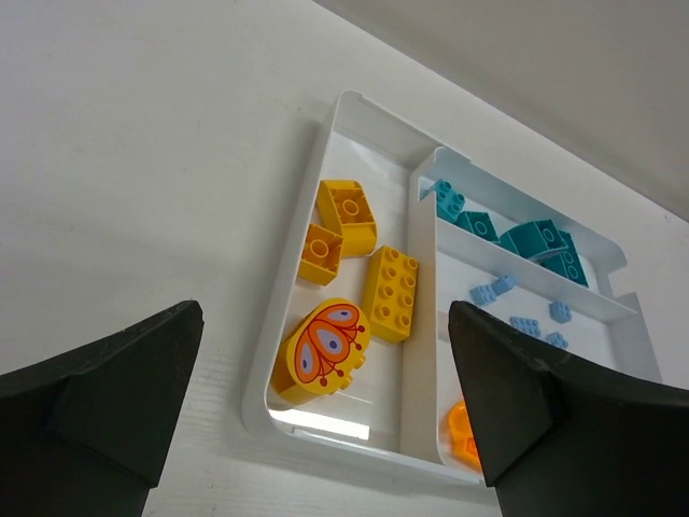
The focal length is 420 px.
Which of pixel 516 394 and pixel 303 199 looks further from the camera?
pixel 303 199

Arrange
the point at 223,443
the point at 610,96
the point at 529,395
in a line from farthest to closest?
the point at 610,96
the point at 223,443
the point at 529,395

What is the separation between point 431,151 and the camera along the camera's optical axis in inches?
14.81

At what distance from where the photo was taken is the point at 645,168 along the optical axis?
0.638 metres

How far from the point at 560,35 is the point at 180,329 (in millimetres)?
539

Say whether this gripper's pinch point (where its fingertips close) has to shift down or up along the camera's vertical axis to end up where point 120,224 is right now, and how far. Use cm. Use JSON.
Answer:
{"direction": "up", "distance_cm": 4.0}

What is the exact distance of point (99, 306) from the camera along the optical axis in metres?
0.222

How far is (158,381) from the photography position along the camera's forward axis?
116 millimetres

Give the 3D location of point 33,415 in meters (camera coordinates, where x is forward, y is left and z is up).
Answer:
(0.070, 0.053, -0.025)

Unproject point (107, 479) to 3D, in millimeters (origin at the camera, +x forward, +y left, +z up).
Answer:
(92, 53, -47)

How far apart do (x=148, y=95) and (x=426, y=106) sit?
0.953 ft

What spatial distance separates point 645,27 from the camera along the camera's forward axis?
0.465 m

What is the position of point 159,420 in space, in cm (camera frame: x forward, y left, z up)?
(11.7, 5.3, -4.4)

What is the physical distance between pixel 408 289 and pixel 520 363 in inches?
8.19

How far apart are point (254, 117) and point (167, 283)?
0.159 meters

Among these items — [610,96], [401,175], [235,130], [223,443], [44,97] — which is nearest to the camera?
[223,443]

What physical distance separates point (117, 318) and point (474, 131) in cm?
42.2

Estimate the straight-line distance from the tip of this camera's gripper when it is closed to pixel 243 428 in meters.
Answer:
0.119

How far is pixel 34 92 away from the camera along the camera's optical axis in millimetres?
256

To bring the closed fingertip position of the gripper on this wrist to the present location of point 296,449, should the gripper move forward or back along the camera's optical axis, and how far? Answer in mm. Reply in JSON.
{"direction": "forward", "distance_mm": 82}

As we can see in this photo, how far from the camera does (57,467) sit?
0.076m

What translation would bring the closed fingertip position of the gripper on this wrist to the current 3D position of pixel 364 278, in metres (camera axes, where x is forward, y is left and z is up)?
(0.162, -0.019, 0.006)

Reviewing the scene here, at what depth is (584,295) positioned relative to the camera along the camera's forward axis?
1.322 ft

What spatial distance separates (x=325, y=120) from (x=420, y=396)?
0.748 ft

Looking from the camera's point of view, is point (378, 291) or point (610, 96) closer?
point (378, 291)

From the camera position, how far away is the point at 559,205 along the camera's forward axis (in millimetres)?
509

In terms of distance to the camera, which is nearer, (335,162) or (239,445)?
(239,445)
